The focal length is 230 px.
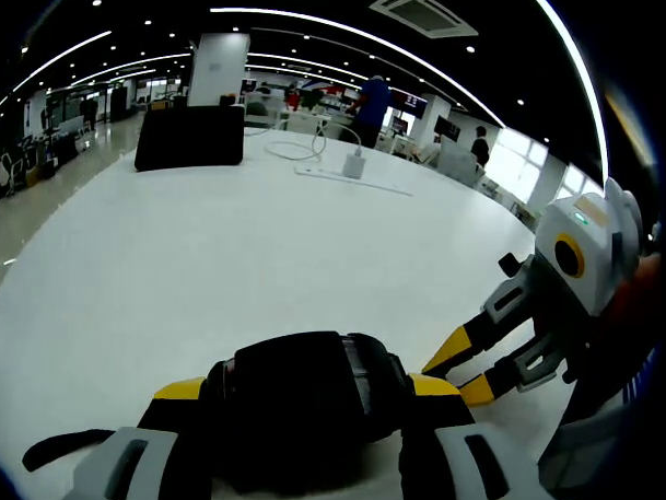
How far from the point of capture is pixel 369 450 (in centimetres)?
10.4

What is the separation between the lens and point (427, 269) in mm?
291

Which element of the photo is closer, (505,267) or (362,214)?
(505,267)

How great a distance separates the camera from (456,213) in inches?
22.92

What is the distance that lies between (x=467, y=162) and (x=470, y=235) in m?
1.369

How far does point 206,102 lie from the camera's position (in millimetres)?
3748

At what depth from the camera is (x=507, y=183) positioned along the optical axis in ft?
14.004

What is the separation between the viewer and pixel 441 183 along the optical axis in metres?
0.933

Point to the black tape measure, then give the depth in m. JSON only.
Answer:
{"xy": [301, 399], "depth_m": 0.057}

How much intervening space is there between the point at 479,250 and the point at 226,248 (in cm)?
46.5

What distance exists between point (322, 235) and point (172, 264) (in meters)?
0.172

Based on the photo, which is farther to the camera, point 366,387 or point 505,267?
point 505,267

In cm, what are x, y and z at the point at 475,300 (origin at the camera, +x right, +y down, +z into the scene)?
(19.5, 6.4, 26.9)

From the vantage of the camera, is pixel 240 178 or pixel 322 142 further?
pixel 322 142

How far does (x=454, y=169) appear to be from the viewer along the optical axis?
1.442 metres

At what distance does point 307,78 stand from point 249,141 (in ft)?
20.353

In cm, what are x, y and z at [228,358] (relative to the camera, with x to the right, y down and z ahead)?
(-6.9, 7.1, 13.0)

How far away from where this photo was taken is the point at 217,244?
217 mm
